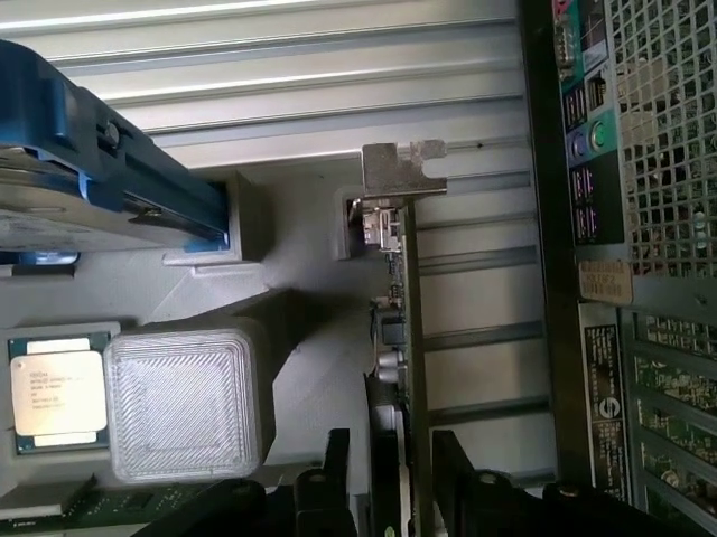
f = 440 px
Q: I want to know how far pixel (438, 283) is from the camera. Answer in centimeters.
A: It's about 22.3 centimeters away.
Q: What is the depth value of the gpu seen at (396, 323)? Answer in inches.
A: The depth is 5.8 inches.
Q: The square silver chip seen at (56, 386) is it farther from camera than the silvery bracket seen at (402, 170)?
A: Yep
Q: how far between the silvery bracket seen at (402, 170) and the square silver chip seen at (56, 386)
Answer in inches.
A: Close to 7.6 inches.
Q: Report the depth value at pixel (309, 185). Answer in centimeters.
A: It's 21.5 centimeters away.
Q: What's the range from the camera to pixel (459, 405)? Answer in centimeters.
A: Estimated at 22.4 centimeters.
